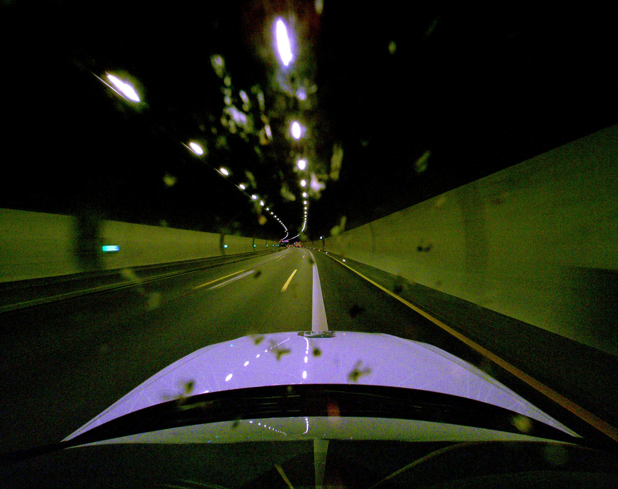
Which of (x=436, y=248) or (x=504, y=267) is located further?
(x=436, y=248)

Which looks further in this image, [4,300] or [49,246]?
[49,246]

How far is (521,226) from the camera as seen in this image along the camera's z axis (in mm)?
4647

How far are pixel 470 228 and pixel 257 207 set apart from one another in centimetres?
3223

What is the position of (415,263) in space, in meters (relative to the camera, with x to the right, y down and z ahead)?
(4.10, 0.80, 9.31)

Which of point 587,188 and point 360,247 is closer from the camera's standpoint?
point 587,188

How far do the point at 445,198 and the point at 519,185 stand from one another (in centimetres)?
240

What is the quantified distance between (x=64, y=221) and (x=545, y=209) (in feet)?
59.9

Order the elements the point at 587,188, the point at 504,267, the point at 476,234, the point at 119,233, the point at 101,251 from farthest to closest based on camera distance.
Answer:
the point at 119,233 > the point at 101,251 > the point at 476,234 > the point at 504,267 > the point at 587,188

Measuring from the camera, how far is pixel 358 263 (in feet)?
56.6

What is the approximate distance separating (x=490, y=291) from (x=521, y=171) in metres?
2.61

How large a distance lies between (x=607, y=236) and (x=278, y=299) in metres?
6.38

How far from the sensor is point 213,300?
638cm

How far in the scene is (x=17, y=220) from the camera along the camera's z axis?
979 cm

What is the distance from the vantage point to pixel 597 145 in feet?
10.5

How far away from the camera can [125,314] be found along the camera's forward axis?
17.4 feet

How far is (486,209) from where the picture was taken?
216 inches

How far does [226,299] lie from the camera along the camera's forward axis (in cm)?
666

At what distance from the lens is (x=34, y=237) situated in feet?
34.3

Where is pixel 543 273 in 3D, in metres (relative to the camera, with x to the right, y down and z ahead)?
(4.16, 0.54, 4.18)

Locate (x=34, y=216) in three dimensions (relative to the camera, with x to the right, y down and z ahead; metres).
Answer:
(-12.47, -1.17, 10.33)

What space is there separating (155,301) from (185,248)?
1849cm

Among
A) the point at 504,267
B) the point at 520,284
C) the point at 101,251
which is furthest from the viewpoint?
the point at 101,251
